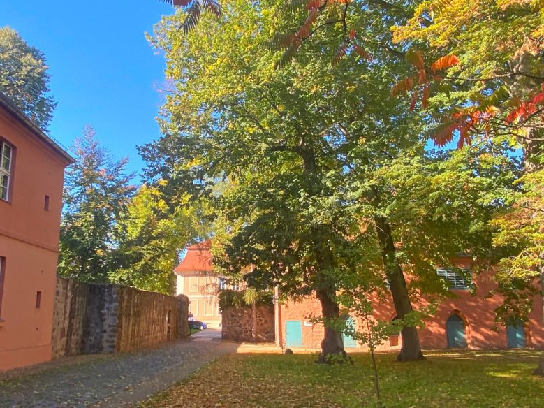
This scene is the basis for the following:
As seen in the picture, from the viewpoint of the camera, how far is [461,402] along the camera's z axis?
9.05m

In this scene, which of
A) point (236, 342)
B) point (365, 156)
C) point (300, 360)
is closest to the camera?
point (365, 156)

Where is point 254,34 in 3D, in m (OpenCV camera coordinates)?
(-0.57, -5.49, 15.35)

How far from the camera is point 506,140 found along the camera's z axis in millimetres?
10719

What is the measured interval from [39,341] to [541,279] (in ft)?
44.7

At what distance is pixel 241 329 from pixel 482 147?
871 inches

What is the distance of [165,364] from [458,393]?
8.37 m

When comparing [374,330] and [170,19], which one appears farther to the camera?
[170,19]

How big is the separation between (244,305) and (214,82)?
60.6 feet

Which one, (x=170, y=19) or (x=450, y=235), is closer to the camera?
(x=450, y=235)

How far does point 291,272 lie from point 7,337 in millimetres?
8083

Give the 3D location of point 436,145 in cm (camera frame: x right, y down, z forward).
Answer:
(134, -48, 404)

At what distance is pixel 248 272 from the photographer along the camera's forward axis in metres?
16.4

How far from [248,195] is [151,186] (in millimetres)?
3140

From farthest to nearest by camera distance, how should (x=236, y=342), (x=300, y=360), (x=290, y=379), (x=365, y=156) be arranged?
(x=236, y=342), (x=300, y=360), (x=365, y=156), (x=290, y=379)

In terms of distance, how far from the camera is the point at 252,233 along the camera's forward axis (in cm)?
1496

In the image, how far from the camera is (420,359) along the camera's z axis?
56.7ft

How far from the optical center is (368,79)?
497 inches

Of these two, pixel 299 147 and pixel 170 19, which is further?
pixel 170 19

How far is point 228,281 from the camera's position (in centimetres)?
2056

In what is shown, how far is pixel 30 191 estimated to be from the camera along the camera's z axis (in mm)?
13308

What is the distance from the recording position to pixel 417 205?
1239cm

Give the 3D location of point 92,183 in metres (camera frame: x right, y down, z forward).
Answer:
(-9.75, -1.12, 25.42)
